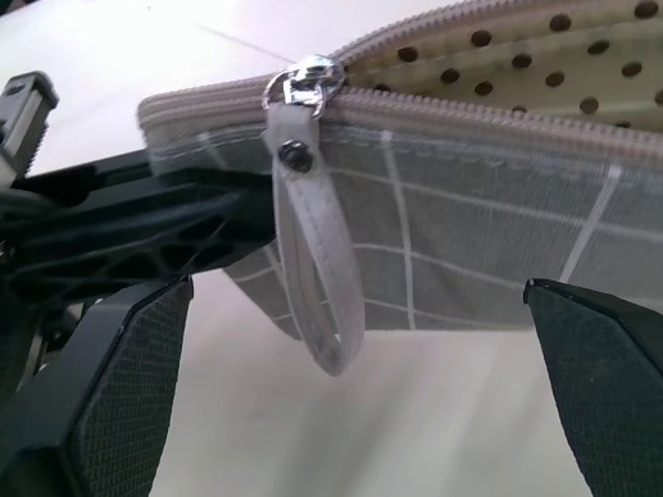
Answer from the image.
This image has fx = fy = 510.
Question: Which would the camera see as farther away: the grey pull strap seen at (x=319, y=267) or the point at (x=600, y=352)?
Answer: The grey pull strap seen at (x=319, y=267).

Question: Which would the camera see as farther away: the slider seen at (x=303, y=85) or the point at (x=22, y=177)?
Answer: The point at (x=22, y=177).

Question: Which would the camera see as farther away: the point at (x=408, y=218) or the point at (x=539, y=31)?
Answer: The point at (x=408, y=218).

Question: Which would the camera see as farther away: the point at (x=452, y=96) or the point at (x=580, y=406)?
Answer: The point at (x=452, y=96).

